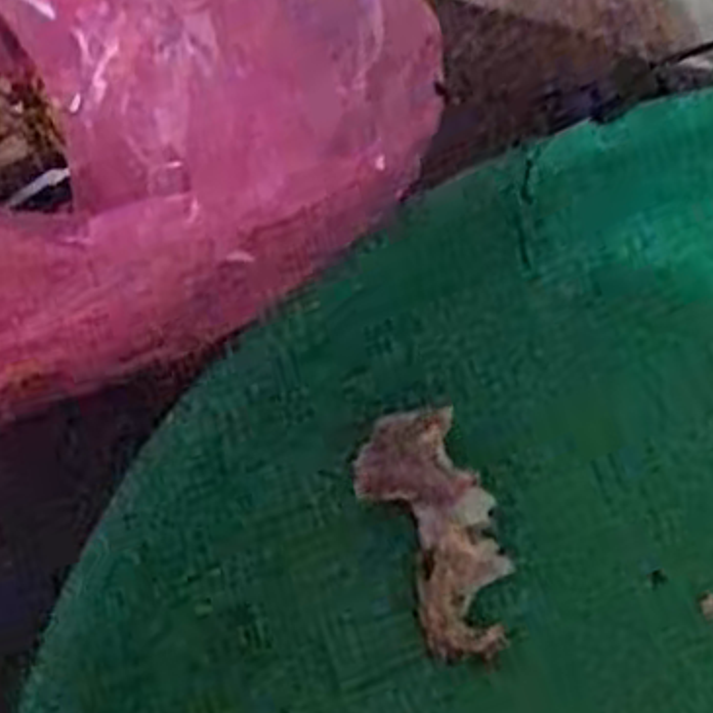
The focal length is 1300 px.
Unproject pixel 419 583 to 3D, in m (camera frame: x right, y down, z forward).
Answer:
(0.018, 0.070, 0.412)

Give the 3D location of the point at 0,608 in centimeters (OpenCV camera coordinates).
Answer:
(-11.6, 8.2, 41.5)

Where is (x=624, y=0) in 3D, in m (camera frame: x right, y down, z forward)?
(0.113, -0.153, 0.574)

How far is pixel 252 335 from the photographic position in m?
0.42

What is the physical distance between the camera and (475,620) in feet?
1.35

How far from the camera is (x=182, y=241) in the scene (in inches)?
15.46

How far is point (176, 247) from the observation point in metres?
0.39

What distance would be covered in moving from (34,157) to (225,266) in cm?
12.8

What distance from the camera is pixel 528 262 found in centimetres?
45.2

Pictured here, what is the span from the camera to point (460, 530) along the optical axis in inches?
16.55

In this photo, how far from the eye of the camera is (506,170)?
1.512 ft

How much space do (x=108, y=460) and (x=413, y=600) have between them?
0.363 ft

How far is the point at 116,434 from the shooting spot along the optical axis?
43.6 cm

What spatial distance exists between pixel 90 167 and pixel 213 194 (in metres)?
0.04

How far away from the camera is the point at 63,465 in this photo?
0.43 metres
